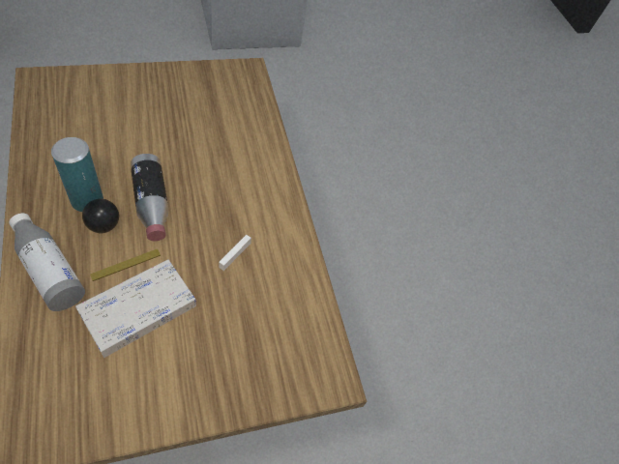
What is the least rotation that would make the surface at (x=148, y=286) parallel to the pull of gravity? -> 90 degrees
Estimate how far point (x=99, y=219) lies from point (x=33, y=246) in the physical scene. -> 102 mm
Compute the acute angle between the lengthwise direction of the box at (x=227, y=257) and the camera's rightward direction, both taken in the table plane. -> 55 degrees
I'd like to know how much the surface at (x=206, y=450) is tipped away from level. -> 0 degrees
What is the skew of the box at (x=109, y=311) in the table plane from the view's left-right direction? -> 37 degrees
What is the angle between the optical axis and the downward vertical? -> 35 degrees
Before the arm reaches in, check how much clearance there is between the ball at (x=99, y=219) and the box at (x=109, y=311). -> 99 mm
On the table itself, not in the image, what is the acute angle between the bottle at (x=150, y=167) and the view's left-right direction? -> 74 degrees
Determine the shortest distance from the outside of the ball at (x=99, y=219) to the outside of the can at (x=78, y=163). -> 6 mm
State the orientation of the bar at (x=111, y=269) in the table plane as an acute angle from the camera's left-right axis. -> 30 degrees
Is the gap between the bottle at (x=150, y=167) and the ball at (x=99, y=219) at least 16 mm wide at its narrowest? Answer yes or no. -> yes
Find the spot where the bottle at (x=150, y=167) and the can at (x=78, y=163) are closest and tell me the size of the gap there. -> 52 mm
